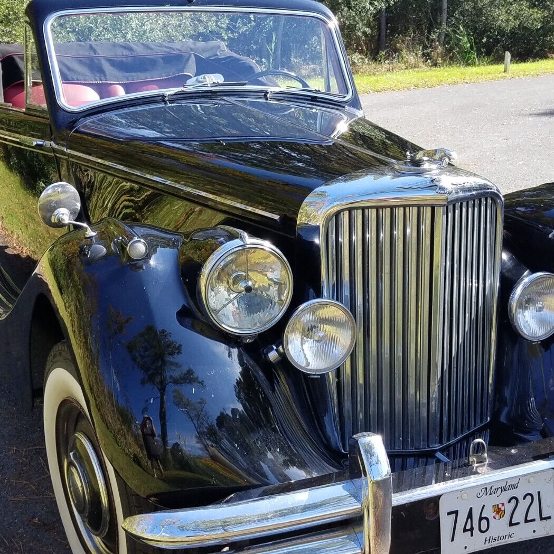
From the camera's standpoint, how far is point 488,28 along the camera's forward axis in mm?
22099

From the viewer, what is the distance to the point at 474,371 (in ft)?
8.04

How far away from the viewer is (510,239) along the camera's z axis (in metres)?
2.76

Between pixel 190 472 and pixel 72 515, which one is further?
pixel 72 515

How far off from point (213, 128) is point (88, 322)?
114 centimetres

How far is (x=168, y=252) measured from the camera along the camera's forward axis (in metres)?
2.29

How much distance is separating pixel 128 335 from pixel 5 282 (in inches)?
91.7

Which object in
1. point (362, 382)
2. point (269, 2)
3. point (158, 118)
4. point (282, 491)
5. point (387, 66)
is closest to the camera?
point (282, 491)

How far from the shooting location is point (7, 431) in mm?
3498

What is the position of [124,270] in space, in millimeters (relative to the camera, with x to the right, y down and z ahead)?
(-434, -20, 2224)

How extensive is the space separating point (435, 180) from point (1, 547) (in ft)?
6.26

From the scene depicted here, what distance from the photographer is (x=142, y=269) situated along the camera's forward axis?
2213 millimetres

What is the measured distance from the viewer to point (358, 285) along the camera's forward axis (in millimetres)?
2236

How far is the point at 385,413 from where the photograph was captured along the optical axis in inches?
92.4

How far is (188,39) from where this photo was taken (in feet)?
11.9

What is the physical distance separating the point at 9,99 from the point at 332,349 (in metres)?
3.24

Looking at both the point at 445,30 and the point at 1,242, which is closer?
the point at 1,242

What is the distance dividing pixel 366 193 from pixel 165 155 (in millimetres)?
957

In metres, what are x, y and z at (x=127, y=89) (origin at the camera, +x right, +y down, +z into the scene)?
(-0.67, -0.84, 3.48)

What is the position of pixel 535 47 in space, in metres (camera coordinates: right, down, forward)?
(7.74, -6.88, 22.51)

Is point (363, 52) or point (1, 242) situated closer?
point (1, 242)

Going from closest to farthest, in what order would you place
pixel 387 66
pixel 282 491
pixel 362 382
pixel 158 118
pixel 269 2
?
pixel 282 491
pixel 362 382
pixel 158 118
pixel 269 2
pixel 387 66

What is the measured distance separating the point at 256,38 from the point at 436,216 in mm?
1897
